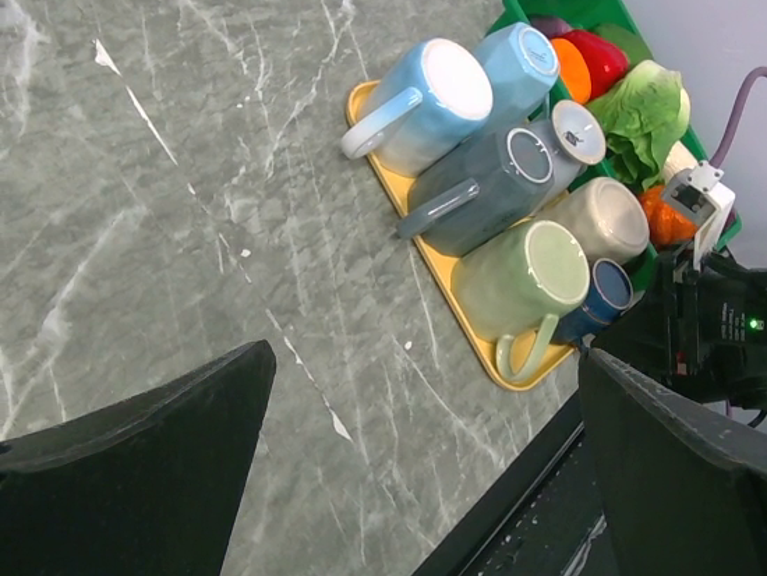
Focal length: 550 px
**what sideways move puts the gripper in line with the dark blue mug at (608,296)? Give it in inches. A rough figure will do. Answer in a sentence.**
The sideways correction needed to align the end effector with the dark blue mug at (608,296) is 6 inches right.

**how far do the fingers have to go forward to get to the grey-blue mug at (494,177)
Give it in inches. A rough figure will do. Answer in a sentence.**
In the gripper's forward direction, the gap from the tips to the grey-blue mug at (494,177) measures 10 inches.

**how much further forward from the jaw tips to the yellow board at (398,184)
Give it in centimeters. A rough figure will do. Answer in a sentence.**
The approach depth from the fingertips to the yellow board at (398,184) is about 30 centimeters.

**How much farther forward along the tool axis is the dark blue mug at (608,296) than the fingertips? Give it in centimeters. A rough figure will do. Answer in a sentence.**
In the gripper's forward direction, the gap from the tips to the dark blue mug at (608,296) measures 22 centimeters.

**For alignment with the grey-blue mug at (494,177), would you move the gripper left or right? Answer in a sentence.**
With respect to the fingers, the grey-blue mug at (494,177) is located on the right.

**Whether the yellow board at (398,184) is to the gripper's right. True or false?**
False

